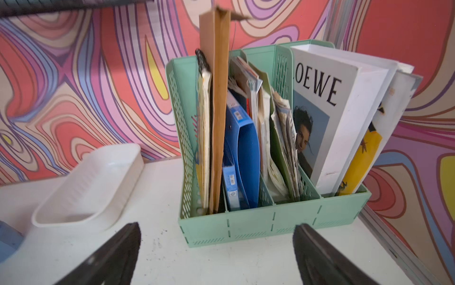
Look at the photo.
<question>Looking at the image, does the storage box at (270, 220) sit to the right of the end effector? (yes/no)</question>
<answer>Yes.</answer>
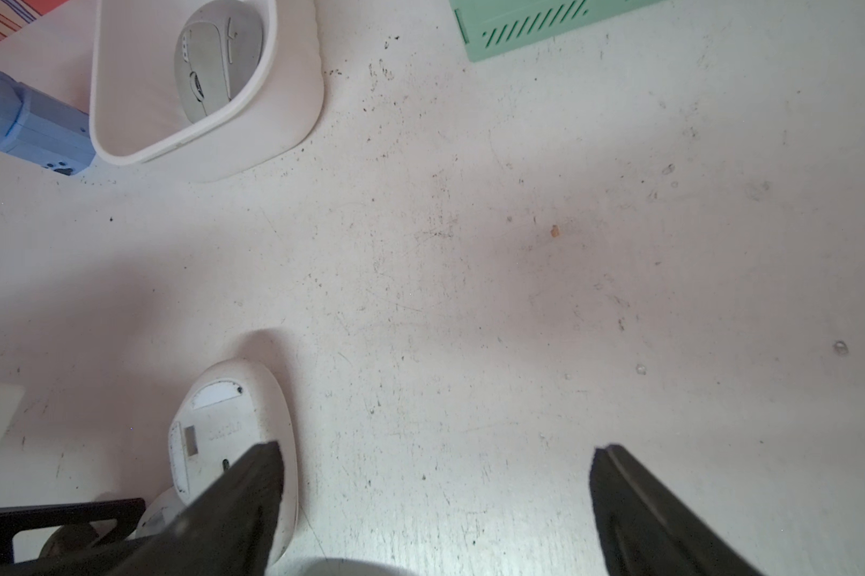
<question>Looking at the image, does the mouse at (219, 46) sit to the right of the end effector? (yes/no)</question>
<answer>No.</answer>
